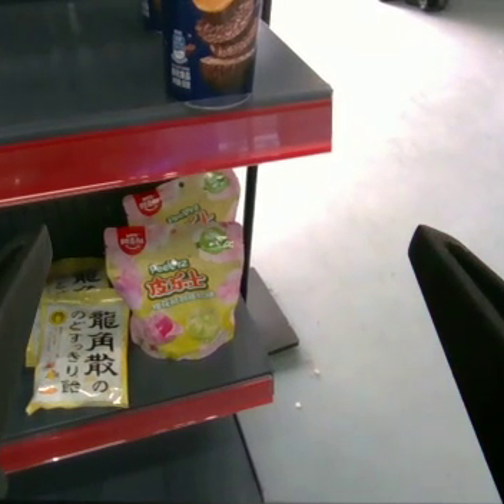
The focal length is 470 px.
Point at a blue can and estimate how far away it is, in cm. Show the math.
Location: (208, 50)
Endpoints: (166, 53), (255, 53)
Size in pixels = 255 - 166 = 89 px
Physical size ~ 6.1 cm
Distance from the camera = focal length * physical size / size in pixels = 470 * 6.1 / 89 = 32.2 cm
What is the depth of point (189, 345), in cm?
65.6
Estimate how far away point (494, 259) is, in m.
1.53
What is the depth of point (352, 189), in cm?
171.5
